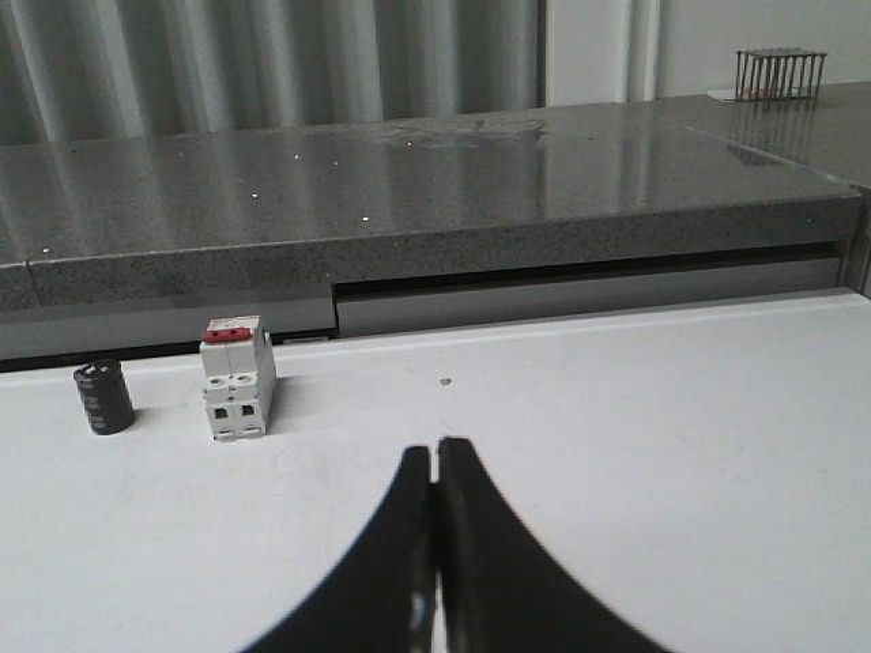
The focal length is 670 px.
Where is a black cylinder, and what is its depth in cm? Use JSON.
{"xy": [101, 384], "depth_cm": 46.5}
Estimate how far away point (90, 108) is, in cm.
103.5
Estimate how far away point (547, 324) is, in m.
0.60
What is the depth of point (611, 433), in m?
0.45
